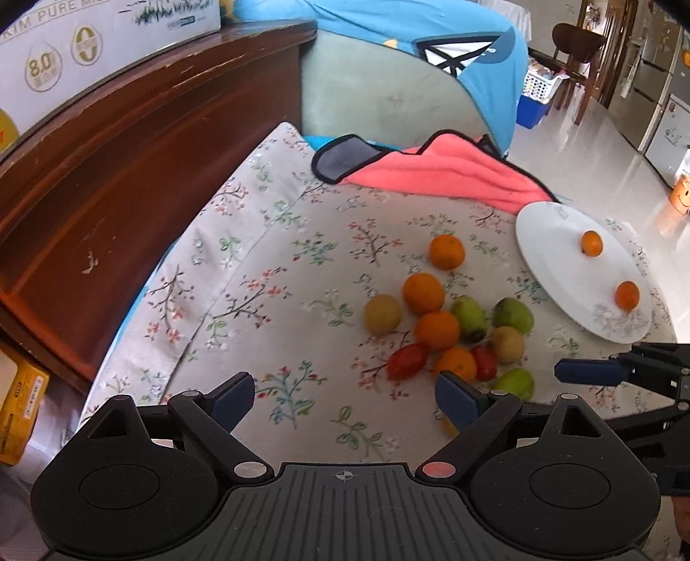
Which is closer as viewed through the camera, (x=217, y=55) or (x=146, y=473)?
(x=146, y=473)

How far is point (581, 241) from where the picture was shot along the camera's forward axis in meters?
0.305

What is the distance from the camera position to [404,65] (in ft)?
1.122

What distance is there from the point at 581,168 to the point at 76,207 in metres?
1.817

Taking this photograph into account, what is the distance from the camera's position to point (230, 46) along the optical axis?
0.199 meters

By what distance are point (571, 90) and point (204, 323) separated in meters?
3.098

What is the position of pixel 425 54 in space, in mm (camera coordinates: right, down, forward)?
(102, -314, 318)

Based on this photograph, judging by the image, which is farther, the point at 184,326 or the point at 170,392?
the point at 184,326

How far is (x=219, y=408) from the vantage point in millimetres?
106

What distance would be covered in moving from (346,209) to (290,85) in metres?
0.208

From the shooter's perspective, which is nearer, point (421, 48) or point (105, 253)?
point (105, 253)

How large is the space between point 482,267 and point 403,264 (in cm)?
7.9

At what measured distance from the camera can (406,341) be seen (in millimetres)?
234

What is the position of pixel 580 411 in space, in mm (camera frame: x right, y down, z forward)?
(69, 33, 73)

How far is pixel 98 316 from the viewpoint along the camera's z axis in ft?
0.608

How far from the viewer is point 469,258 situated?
29.3cm

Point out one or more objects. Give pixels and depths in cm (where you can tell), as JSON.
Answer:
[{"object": "orange", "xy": [456, 364]}, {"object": "dark wooden board", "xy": [130, 173], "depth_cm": 17.8}]

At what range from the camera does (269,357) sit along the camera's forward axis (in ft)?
0.729
